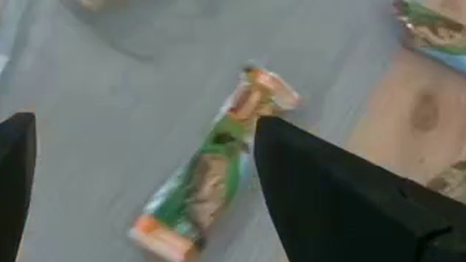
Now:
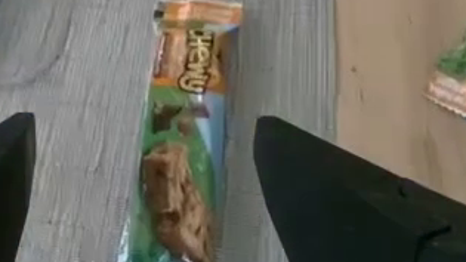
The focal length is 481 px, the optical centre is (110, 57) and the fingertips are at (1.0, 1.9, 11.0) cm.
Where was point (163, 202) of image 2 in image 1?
[198, 187]
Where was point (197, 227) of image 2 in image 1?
[213, 212]
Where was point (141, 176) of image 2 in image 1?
[192, 165]
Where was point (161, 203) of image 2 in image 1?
[197, 187]
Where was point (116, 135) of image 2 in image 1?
[182, 127]
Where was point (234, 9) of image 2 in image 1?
[294, 97]
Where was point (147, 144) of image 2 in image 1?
[204, 148]
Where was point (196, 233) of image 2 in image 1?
[210, 215]
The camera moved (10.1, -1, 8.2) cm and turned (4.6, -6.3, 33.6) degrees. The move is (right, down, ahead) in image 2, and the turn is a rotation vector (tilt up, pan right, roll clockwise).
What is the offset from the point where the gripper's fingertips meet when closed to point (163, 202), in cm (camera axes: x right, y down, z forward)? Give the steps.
Same point in image 1: (198, 187)
Lens distortion: small
With the camera's turn undone = (198, 187) rotated by (-4.6, 6.3, -33.6) degrees = (326, 142)
Shift in x = 326 - 163 = 163 px
Pixels from centre = 326 - 110 = 216 px
Depth = (focal length * move right - pixels from centre * move ahead) / shift = (481 * 10.1 - 216 * 8.2) / 163 = (4858.1 - 1771.2) / 163 = 3086.9 / 163 = 18.9 cm
Right of the camera = (x - centre x) * depth / focal length = (163 - 110) * 18.9 / 481 = 2.1 cm
Down from the camera = (y - centre y) * depth / focal length = (202 - 57) * 18.9 / 481 = 5.7 cm
From the fingertips = (right, down, depth) - fingertips = (2.1, 5.7, 18.9) - (1.0, 1.9, 11.0) = (1.1, 3.8, 7.9) cm
Between the fingers? no
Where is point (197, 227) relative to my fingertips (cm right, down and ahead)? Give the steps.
Same point in image 1: (213, 212)
Lens distortion: small
With the camera's turn undone = (213, 212) rotated by (-4.6, 6.3, -33.6) degrees = (356, 156)
Shift in x = 356 - 197 = 159 px
Pixels from centre = 356 - 110 = 246 px
Depth = (focal length * move right - pixels from centre * move ahead) / shift = (481 * 10.1 - 246 * 8.2) / 159 = (4858.1 - 2017.2) / 159 = 2840.9 / 159 = 17.9 cm
Right of the camera = (x - centre x) * depth / focal length = (197 - 110) * 17.9 / 481 = 3.2 cm
Down from the camera = (y - centre y) * depth / focal length = (227 - 57) * 17.9 / 481 = 6.3 cm
From the fingertips = (right, down, depth) - fingertips = (3.2, 6.3, 17.9) - (1.0, 1.9, 11.0) = (2.2, 4.4, 6.9) cm
Between the fingers? no
